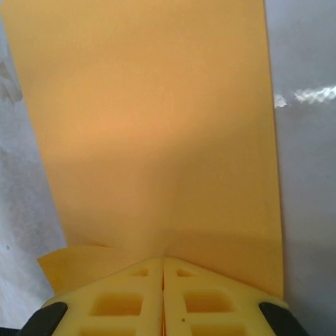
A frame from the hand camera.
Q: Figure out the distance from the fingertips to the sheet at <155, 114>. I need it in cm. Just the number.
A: 5.0
